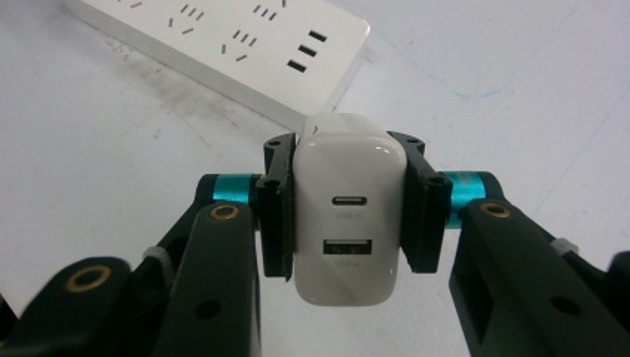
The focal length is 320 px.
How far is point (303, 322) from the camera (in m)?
0.188
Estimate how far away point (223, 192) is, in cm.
9.0
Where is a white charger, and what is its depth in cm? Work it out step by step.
Pixel: (348, 159)
Endpoints: (294, 209), (401, 209)
Span in the image = 401 - 294 = 107 px
Actual span ~ 3.1 cm
Depth = focal length * actual span / span in the image = 320 * 3.1 / 107 = 9.3 cm
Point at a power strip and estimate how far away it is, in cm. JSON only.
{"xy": [269, 51], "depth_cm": 20.9}
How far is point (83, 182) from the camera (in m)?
0.206
